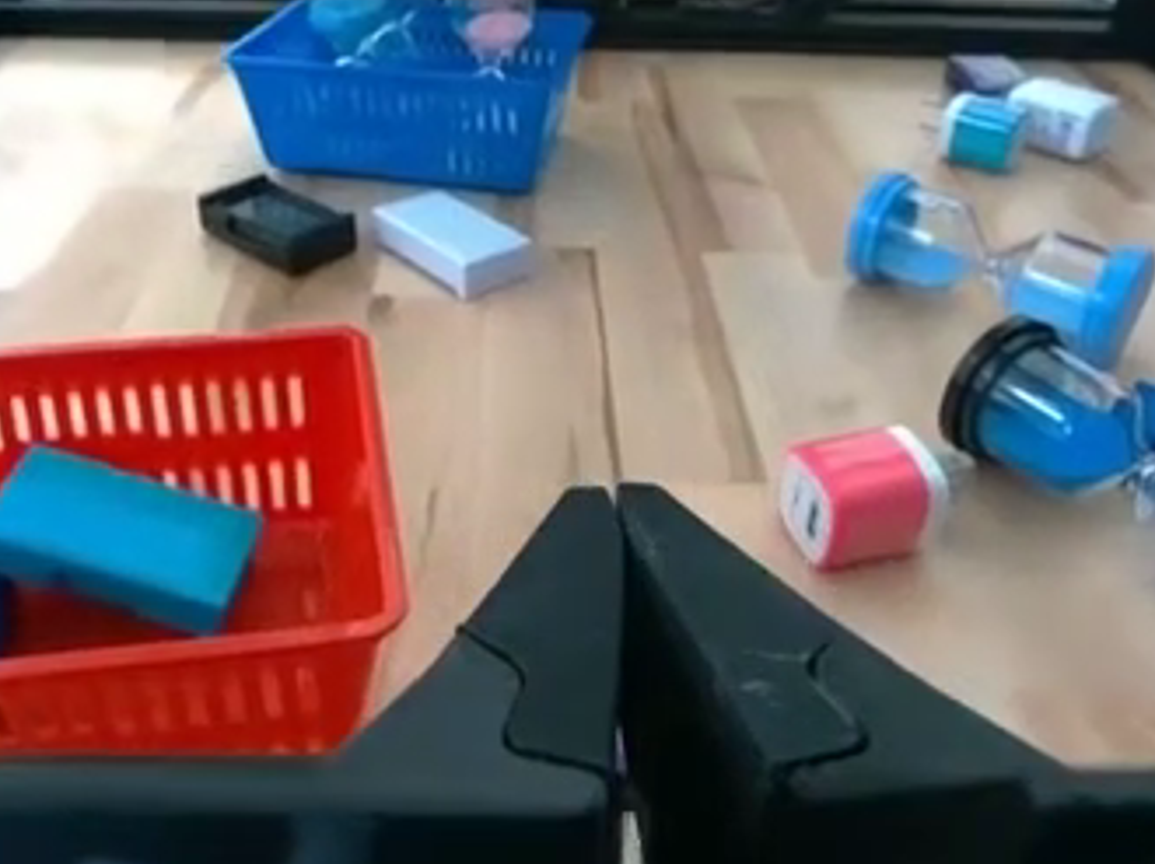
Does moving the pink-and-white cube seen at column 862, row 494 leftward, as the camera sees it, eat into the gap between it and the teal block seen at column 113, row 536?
yes
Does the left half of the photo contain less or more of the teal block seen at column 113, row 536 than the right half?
more
